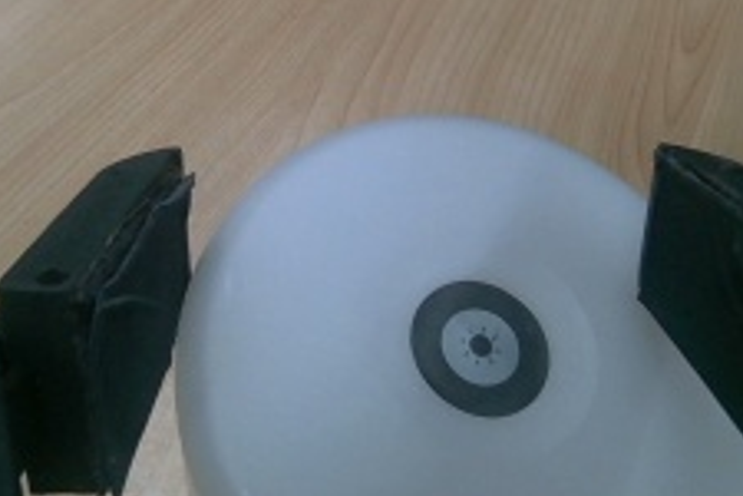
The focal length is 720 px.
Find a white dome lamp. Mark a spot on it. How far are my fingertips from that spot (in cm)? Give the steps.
Where the fingertips would meet: pixel (401, 203), depth ≈ 11.4 cm
White dome lamp: pixel (444, 398), depth ≈ 9.5 cm
Ahead = object depth - fingertip depth = 9.5 - 11.4 = -1.9 cm
Right of the fingertips ≈ 0.4 cm
Down from the fingertips ≈ 2.5 cm
Distance = sqrt(ahead^2 + right^2 + down^2) = sqrt((-1.9)^2 + 0.4^2 + 2.5^2) = 3.2 cm
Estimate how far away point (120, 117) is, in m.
0.260
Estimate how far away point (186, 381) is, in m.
0.081
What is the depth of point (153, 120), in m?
0.262
